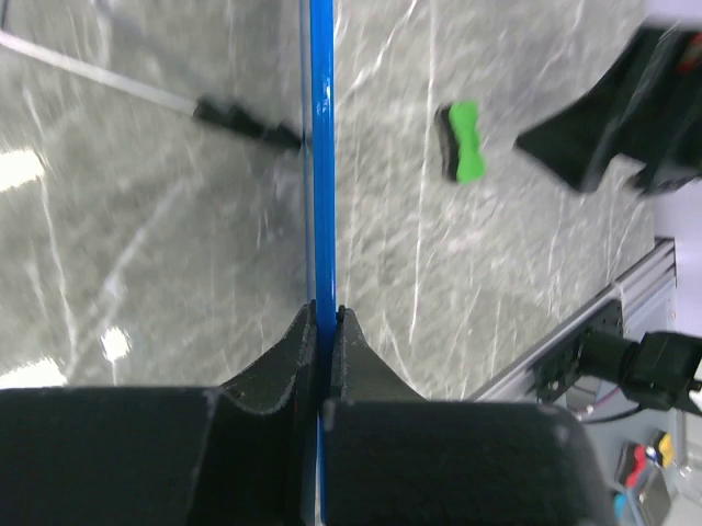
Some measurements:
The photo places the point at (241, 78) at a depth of 299 mm.
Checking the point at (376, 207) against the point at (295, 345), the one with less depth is the point at (295, 345).
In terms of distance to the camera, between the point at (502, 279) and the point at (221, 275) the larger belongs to the point at (502, 279).
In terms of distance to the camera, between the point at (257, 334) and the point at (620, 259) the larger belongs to the point at (620, 259).
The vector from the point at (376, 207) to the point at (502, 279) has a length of 195 mm.
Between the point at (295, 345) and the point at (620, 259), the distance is 663 mm.
